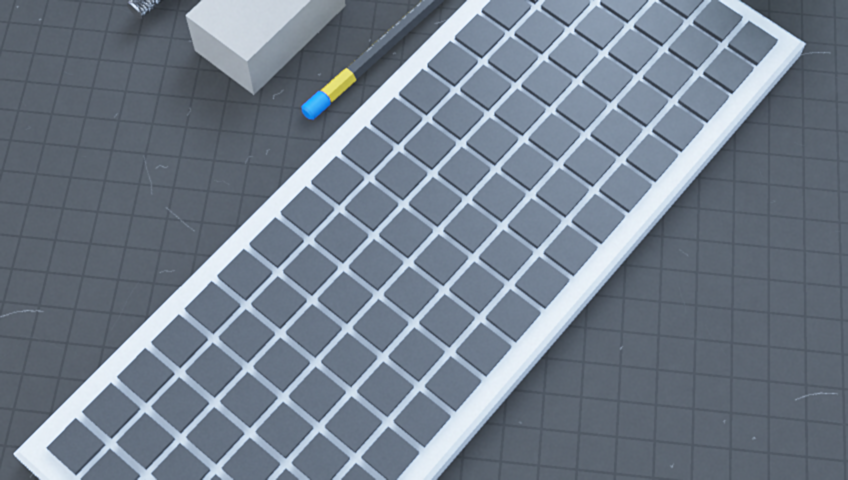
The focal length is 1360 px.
Operator: Tell me the distance between point (x=474, y=38) and the keyboard located at (x=425, y=248). Tell me briefly.
Robot: They're about 10.5 centimetres apart.
Operator: Estimate how far from the lens the keyboard located at (x=425, y=248) is. Tell me briefly.
Robot: It's 56.2 centimetres away.
Operator: In this picture, how far from the camera is point (x=645, y=65)? Tell me briefly.
Robot: About 60.4 centimetres from the camera.
Operator: Guess how far point (x=346, y=339) is from the lens. Tell me briefly.
Robot: Roughly 54.5 centimetres.
Operator: At what distance from the camera does point (x=474, y=38) appear? Tell me briefly.
Robot: The depth is 60.6 centimetres.
